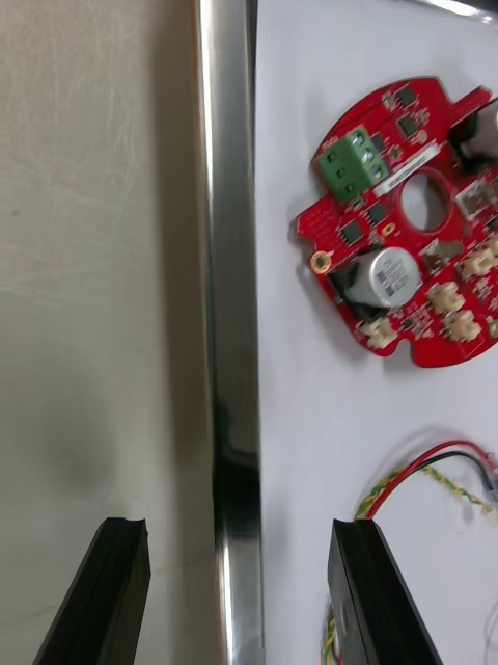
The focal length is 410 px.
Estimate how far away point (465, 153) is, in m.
0.134
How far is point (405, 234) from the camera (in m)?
0.133
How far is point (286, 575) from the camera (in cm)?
14.5
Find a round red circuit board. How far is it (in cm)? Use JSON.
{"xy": [399, 228], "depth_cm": 13.2}
